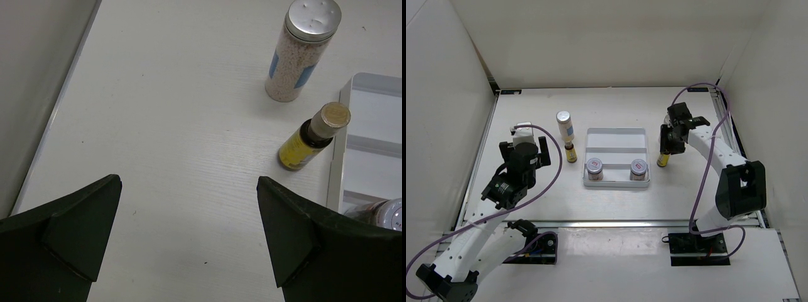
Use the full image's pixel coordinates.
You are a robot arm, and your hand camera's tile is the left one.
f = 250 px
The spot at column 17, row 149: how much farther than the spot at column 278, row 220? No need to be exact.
Something like 322 mm.
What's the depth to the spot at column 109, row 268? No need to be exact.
Its depth is about 353 mm.
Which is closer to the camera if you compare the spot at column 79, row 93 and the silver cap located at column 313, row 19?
That would be the silver cap located at column 313, row 19.
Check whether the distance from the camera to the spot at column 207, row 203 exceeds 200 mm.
yes
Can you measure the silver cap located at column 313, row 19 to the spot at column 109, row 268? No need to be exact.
It's about 414 mm.
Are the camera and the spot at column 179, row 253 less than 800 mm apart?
yes
